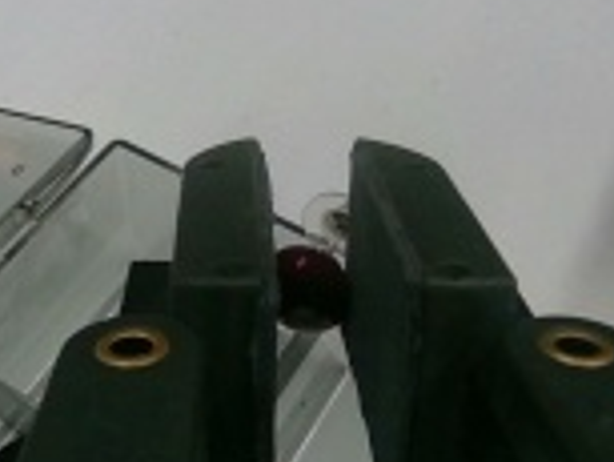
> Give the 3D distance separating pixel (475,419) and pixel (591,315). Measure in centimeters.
17.7 centimeters.
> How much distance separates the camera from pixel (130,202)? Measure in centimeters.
22.7 centimeters.
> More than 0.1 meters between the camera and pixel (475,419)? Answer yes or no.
No.
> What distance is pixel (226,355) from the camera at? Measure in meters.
0.082 meters.
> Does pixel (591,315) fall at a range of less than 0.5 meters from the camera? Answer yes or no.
Yes.
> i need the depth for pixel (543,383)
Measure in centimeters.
7.4 centimeters.
